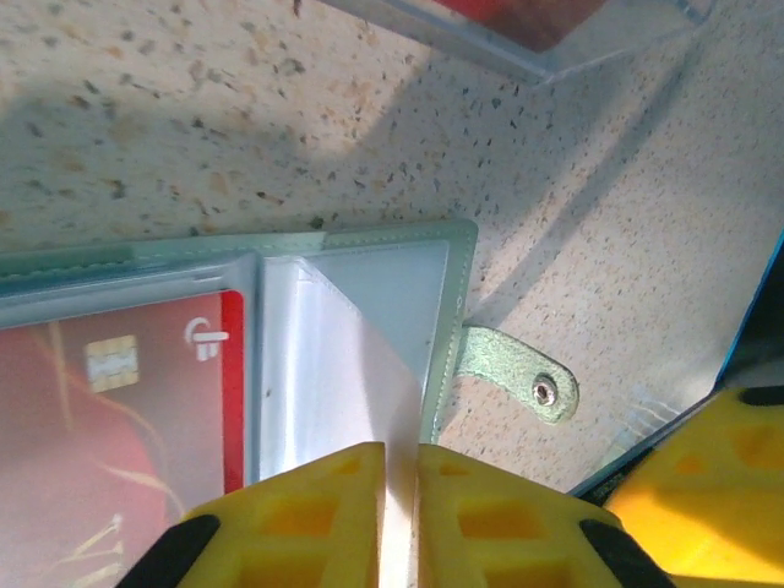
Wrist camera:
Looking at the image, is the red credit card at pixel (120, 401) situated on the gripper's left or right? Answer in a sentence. Compared with the jaws, the red credit card at pixel (120, 401) is off to the left.
